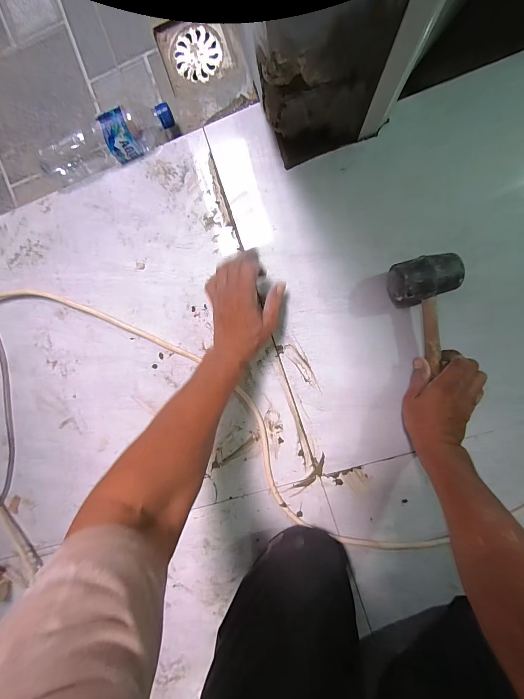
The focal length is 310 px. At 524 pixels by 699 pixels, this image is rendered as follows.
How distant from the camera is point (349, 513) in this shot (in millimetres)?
532

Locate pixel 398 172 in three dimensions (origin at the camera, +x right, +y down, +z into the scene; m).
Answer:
(0.209, -0.271, 0.473)

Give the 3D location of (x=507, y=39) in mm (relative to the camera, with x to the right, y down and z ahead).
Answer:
(624, -787, 785)

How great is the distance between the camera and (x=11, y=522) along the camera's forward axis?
605 mm

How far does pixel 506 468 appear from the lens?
19.44 inches

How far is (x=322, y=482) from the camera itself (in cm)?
53.1

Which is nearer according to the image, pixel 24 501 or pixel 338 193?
pixel 338 193

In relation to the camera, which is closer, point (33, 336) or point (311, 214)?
point (311, 214)

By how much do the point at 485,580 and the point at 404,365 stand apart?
27.7 centimetres

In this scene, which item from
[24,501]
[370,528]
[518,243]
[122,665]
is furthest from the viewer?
[24,501]

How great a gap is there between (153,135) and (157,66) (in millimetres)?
109

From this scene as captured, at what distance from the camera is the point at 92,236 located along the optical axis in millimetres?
518

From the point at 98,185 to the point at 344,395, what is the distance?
53.3cm

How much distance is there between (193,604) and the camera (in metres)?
0.58

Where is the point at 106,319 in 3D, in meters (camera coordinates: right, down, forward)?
(-0.258, -0.049, 0.513)

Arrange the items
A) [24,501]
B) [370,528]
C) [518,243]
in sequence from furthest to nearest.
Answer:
1. [24,501]
2. [370,528]
3. [518,243]

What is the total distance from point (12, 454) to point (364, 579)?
67.9cm

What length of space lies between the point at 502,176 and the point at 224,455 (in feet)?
2.02

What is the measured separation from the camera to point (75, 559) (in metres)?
0.21

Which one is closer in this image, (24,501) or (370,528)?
(370,528)

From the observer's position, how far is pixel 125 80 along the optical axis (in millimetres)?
505

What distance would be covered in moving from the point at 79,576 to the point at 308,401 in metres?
0.38

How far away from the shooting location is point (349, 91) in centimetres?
36.1
